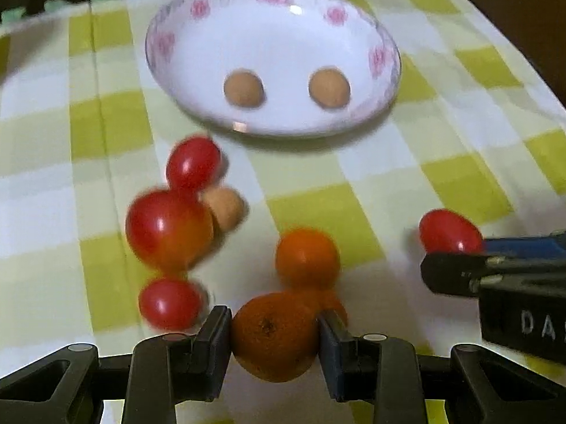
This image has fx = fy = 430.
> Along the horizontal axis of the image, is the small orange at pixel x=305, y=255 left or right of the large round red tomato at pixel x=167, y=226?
right
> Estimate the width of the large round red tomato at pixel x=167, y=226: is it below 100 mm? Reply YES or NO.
YES
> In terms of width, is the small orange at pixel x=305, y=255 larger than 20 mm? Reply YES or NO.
YES
